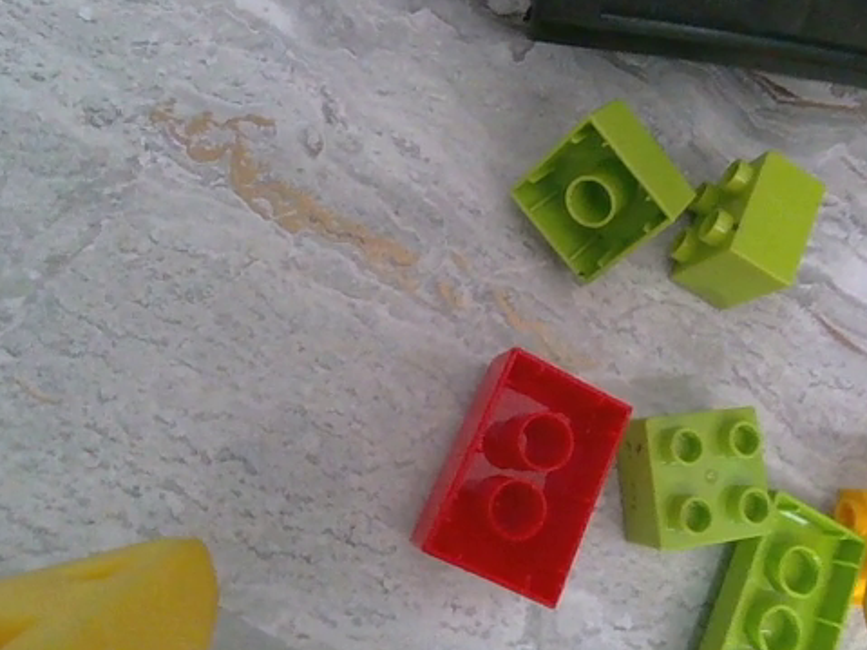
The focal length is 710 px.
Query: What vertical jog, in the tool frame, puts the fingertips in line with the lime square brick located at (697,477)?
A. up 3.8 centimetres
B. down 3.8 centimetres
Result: B
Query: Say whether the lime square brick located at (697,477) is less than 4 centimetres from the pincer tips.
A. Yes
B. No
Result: B
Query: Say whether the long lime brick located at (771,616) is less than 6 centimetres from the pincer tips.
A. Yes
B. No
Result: B
